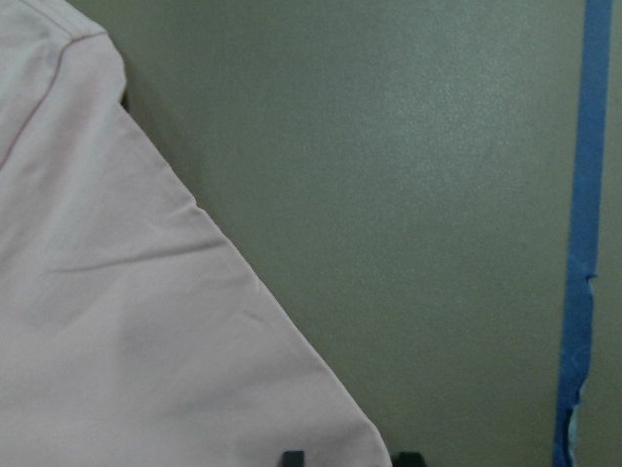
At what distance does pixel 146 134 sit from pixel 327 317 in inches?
3.90

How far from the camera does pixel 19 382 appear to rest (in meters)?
0.163

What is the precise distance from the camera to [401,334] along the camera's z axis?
0.160 metres

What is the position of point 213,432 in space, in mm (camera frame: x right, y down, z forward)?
(-34, 68, 157)

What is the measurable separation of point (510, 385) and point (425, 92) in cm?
11.0

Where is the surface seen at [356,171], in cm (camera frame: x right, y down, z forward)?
(1.7, -2.3, 17.1)

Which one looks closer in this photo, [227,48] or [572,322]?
[572,322]

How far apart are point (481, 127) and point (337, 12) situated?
0.240ft

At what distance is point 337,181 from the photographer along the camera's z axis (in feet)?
0.560

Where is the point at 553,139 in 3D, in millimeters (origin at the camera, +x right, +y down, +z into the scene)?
(90, -35, 169)

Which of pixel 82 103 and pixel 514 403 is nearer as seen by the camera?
pixel 514 403

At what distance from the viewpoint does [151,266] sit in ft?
0.553

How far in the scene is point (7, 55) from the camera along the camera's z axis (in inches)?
7.28

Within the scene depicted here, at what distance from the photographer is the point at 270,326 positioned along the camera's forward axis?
16.3 centimetres

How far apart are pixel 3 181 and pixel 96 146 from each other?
37 mm

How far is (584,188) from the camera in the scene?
0.165 metres

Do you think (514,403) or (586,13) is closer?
(514,403)

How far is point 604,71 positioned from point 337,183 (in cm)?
11.0

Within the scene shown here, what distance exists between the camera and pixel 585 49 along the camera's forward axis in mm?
174

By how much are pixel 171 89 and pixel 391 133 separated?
8.8 centimetres

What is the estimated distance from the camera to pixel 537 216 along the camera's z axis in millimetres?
164
